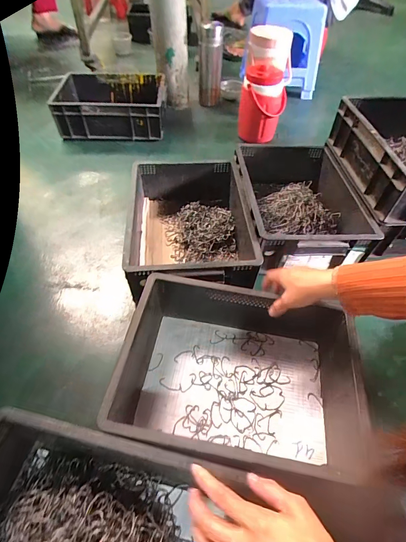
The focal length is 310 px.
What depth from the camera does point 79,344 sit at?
1.906 feet

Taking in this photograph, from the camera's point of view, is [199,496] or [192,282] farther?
[192,282]

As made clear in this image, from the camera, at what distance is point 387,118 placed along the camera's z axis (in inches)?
32.06

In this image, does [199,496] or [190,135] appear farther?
[190,135]

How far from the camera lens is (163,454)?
348 millimetres

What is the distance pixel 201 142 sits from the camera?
3.412ft

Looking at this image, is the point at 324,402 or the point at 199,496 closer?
the point at 199,496

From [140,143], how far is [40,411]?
0.820 meters

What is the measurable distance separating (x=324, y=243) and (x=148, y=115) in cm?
68.1

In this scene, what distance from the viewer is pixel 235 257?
27.49 inches

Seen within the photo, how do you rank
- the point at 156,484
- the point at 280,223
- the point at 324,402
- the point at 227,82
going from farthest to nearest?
the point at 227,82 > the point at 280,223 > the point at 324,402 > the point at 156,484

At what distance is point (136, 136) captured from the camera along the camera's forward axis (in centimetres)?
100.1

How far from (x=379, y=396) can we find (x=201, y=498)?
361 millimetres

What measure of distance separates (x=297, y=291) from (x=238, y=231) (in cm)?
31.5

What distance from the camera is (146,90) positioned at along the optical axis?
1097 mm

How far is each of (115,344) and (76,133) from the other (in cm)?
75.3

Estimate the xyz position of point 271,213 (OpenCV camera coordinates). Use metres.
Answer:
(0.166, -0.139, 0.750)

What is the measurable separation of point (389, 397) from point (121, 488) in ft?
1.437

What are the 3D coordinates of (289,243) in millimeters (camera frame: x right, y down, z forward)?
(166, -52, 589)

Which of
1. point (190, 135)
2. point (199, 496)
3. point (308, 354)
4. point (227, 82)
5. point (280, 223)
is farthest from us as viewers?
point (227, 82)

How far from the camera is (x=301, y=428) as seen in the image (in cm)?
48.2

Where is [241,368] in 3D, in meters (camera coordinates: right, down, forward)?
(0.068, 0.171, 0.540)

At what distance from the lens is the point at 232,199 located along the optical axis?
2.556 ft
